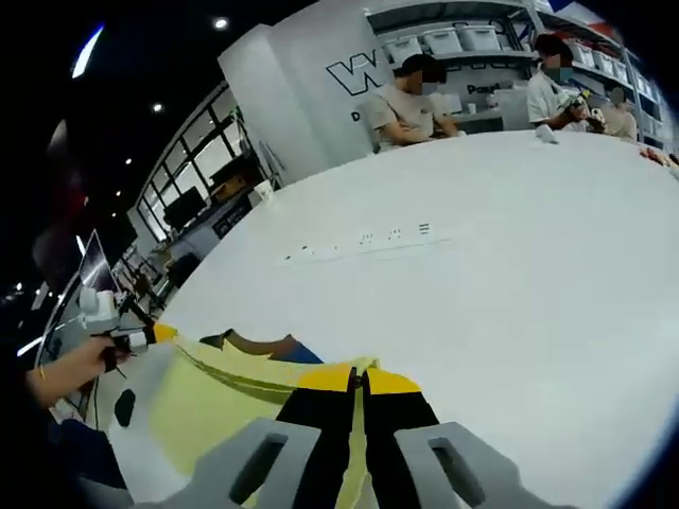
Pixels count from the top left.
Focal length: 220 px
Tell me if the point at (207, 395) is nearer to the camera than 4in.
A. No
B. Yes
A
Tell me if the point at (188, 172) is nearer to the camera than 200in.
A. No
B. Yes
B
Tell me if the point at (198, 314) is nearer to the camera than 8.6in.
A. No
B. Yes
A
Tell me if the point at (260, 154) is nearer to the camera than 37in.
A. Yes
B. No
B
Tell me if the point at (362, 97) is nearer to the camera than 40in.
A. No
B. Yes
A
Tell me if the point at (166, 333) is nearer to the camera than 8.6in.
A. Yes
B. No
B
